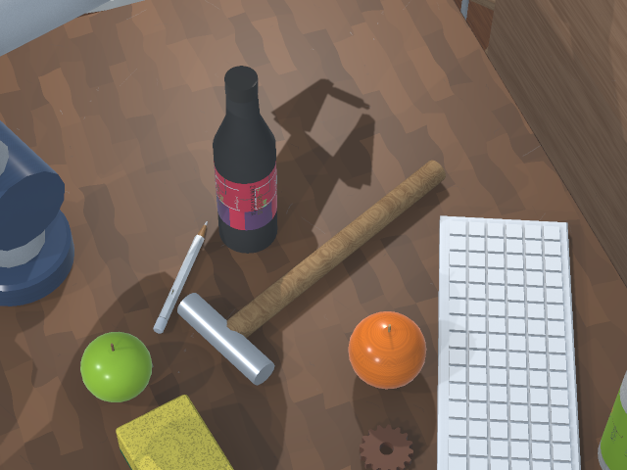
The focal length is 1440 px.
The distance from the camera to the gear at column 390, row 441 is 1.3m.
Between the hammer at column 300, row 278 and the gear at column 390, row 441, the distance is 0.2m.
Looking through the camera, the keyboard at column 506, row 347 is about 1.4m away.
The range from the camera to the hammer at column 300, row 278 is 1.4m.
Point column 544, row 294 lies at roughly 1.4m from the camera.
